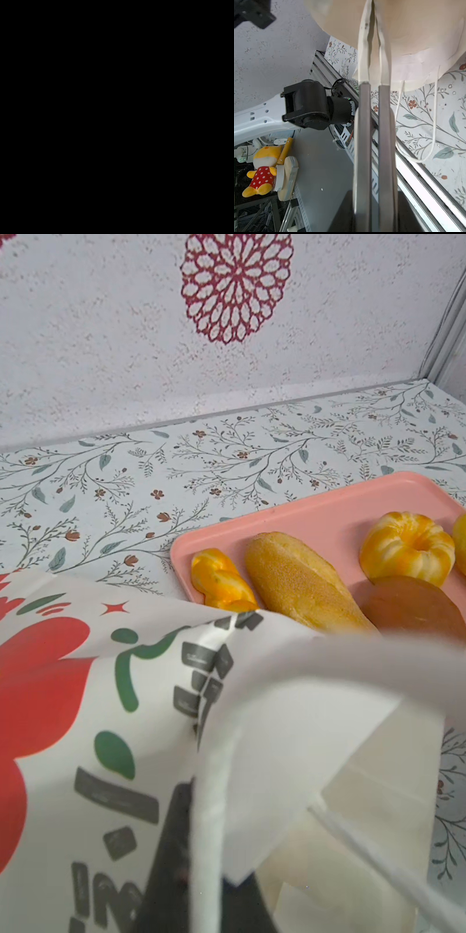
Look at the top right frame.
Query: which one is more distant the spot at [412, 185] or the spot at [459, 67]
Result: the spot at [412, 185]
Query: Is the spot at [463, 126] further away from the camera than the spot at [239, 134]? Yes or no?
Result: no
Query: From where the camera stands, is the spot at [269, 97] or the spot at [449, 77] closer?
Result: the spot at [449, 77]
